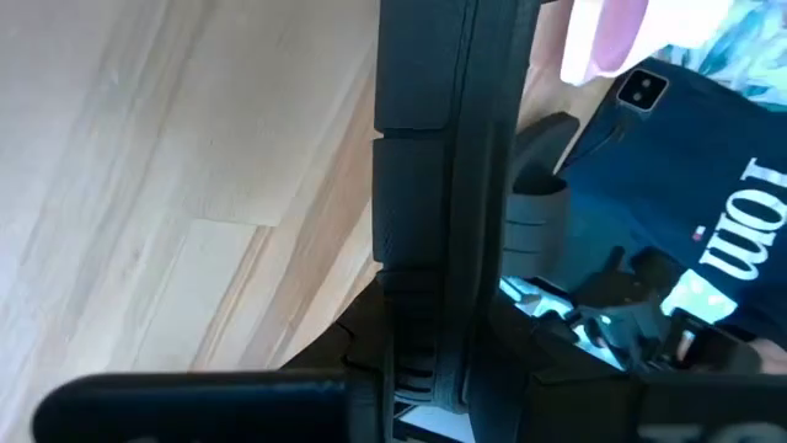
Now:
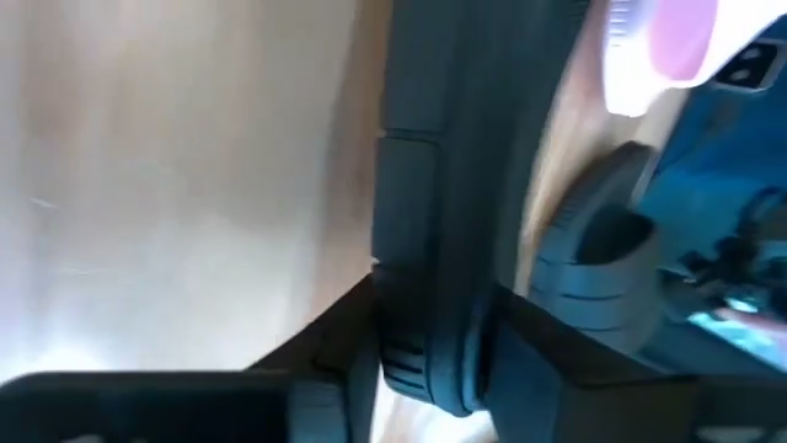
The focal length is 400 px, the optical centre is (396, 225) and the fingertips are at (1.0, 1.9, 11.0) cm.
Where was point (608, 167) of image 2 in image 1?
[545, 125]
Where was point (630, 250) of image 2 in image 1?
[549, 193]
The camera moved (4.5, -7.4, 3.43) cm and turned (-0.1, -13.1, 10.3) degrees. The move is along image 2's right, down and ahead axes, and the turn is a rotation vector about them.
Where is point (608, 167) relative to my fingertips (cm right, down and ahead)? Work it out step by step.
In image 1: (545, 125)
Lens distortion: small
Corrected for the turn = (545, 125) rotated by (0.1, 13.1, -10.3) degrees = (636, 76)
Disparity in y = 76 − 167 = -91 px
Pixels from centre = 76 − 225 = -149 px
Depth = (focal length × move down − pixels from centre × move ahead) ÷ disparity = (400 × (-7.4) − (-149) × 3.43) ÷ (-91) = (-2960 − (-511.07)) ÷ (-91) = -2448.93 ÷ (-91) = 26.9 cm
Right of the camera = (x − centre x) × depth ÷ focal length = (608 − 396) × 26.9 ÷ 400 = 14.3 cm
Down from the camera = (y − centre y) × depth ÷ focal length = (167 − 225) × 26.9 ÷ 400 = -3.9 cm
Offset = (right, down, depth) − fingertips = (14.3, -3.9, 26.9) − (1.0, 1.9, 11.0) = (13.3, -5.8, 15.9) cm
Between the fingers? no
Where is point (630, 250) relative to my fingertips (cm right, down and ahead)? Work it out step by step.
In image 1: (549, 193)
Lens distortion: small
Corrected for the turn = (549, 193) rotated by (0.1, 13.1, -10.3) degrees = (656, 149)
Disparity in y = 149 − 250 = -101 px
Pixels from centre = 149 − 225 = -76 px
Depth = (focal length × move down − pixels from centre × move ahead) ÷ disparity = (400 × (-7.4) − (-76) × 3.43) ÷ (-101) = (-2960 − (-260.68)) ÷ (-101) = -2699.32 ÷ (-101) = 26.7 cm
Right of the camera ≈ 15.8 cm
Down from the camera ≈ 1.7 cm
Offset = (right, down, depth) − fingertips = (15.8, 1.7, 26.7) − (1.0, 1.9, 11.0) = (14.8, -0.2, 15.7) cm
Between the fingers? no
